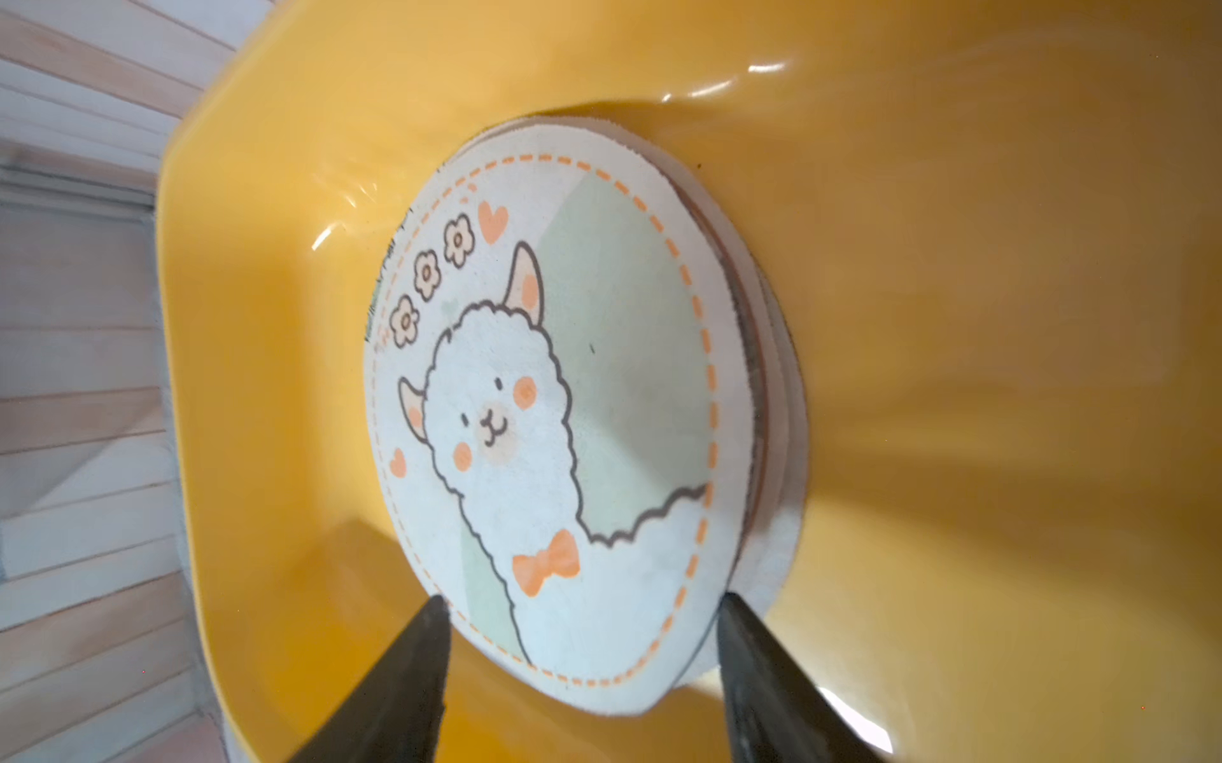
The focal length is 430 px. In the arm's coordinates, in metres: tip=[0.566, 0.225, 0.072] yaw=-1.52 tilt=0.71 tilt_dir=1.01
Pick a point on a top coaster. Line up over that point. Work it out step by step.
Top coaster: at (562, 393)
Going straight down, the gripper lands at: (648, 569)
Gap right in the picture ≈ -0.031 m
Gap up in the picture ≈ 0.043 m
Picture right, in the arm's axes = (cos(yaw), sin(yaw)) = (cos(-1.52), sin(-1.52)) = (0.051, -0.999)
Picture up, in the arm's axes = (-sin(yaw), cos(yaw)) = (0.999, 0.051)
Move = gap right × picture right + gap up × picture up = -0.031 × (0.051, -0.999) + 0.043 × (0.999, 0.051) = (0.041, 0.033) m
New position = tip + move = (0.566, 0.225) + (0.041, 0.033) = (0.607, 0.258) m
Length of the move = √(0.041² + 0.033²) = 0.053 m
Lined up already (within 0.02 m)? 0.053 ≥ 0.02, so no
